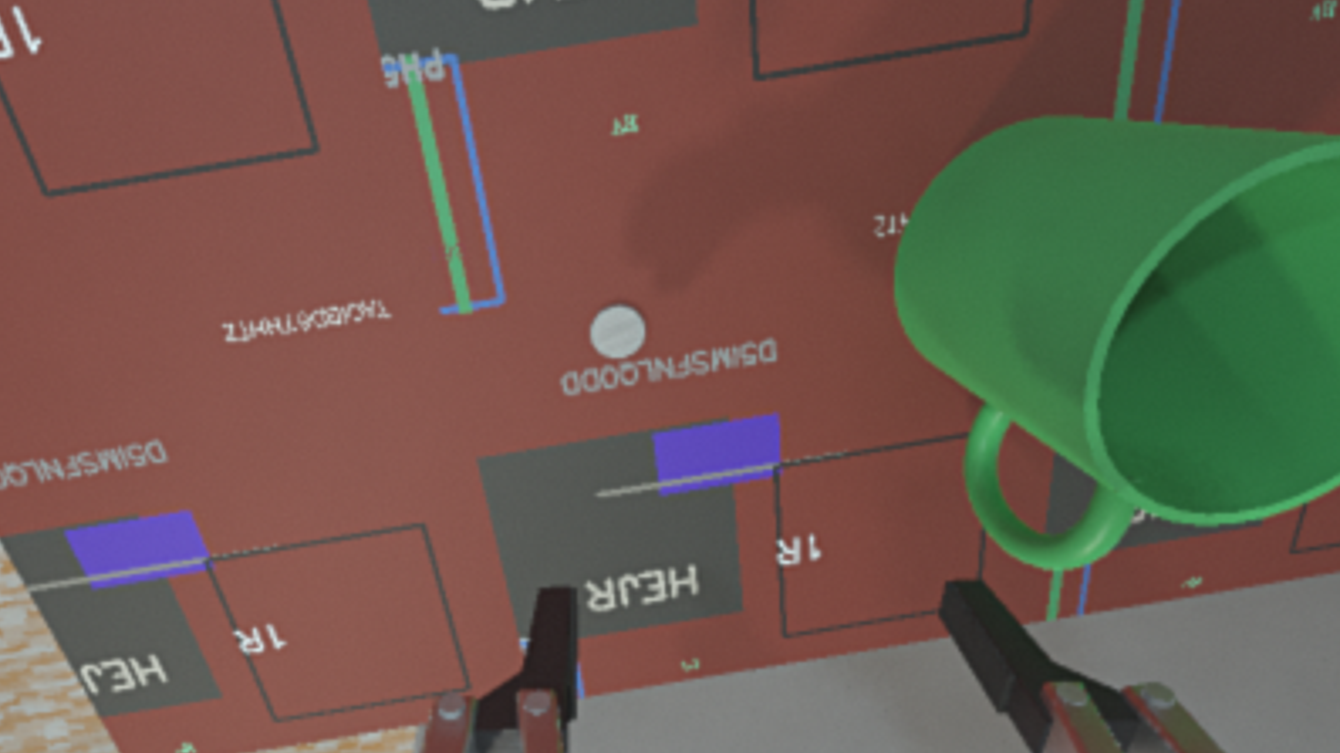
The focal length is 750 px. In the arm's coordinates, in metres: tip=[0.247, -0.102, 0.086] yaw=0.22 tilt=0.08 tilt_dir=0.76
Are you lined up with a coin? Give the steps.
Coin: at (619, 332)
Going straight down, the gripper lands at: (672, 402)
Error right in the image ≈ -0.018 m
Error up in the image ≈ 0.028 m
Image right, in the arm's axes = (cos(yaw), sin(yaw)) = (cos(0.22), sin(0.22)) = (0.976, 0.218)
Image up, in the arm's axes = (-sin(yaw), cos(yaw)) = (-0.218, 0.976)
Move = error right × image right + error up × image up = -0.018 × (0.976, 0.218) + 0.028 × (-0.218, 0.976) = (-0.024, 0.023) m
Target = tip + move = (0.247, -0.102) + (-0.024, 0.023) = (0.223, -0.079) m
Distance to move = √((-0.024)² + 0.023²) = 0.033 m
Lined up (within 0.02 m)? 0.033 ≥ 0.02, so no
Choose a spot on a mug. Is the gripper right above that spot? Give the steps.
Mug: at (1210, 342)
Going straight down, the gripper lands at: (672, 402)
Error right in the image ≈ 0.156 m
Error up in the image ≈ 0.029 m
Image right, in the arm's axes = (cos(yaw), sin(yaw)) = (cos(0.22), sin(0.22)) = (0.976, 0.218)
Image up, in the arm's axes = (-sin(yaw), cos(yaw)) = (-0.218, 0.976)
Move = error right × image right + error up × image up = 0.156 × (0.976, 0.218) + 0.029 × (-0.218, 0.976) = (0.146, 0.062) m
Target = tip + move = (0.247, -0.102) + (0.146, 0.062) = (0.393, -0.040) m
Distance to move = √(0.146² + 0.062²) = 0.159 m
Lined up (within 0.02 m)? 0.159 ≥ 0.02, so no
